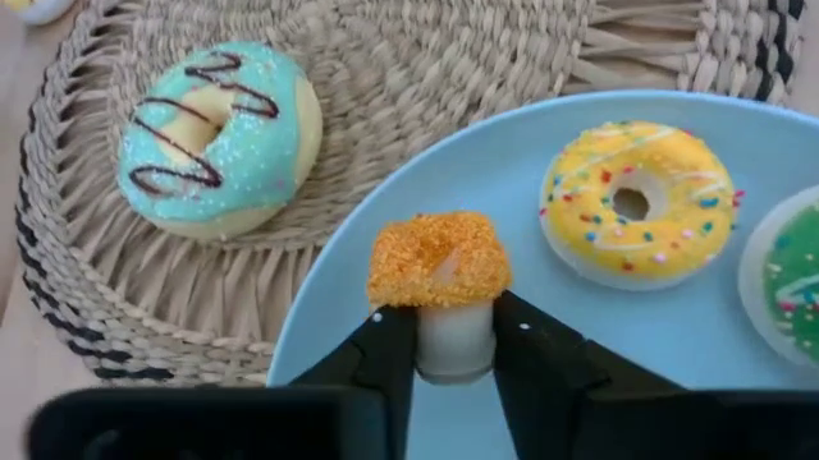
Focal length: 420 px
<question>Hit the yellow sprinkled donut at pixel (636,202) from its left side, as seen in the image: would it move toward the picture's middle?
A) no B) yes</question>
<answer>A</answer>
<question>With pixel x growing to the right, is the x of the yellow sprinkled donut at pixel (636,202) minus the x of the small orange donut at pixel (439,260) negative or positive?
A) negative B) positive</question>
<answer>B</answer>
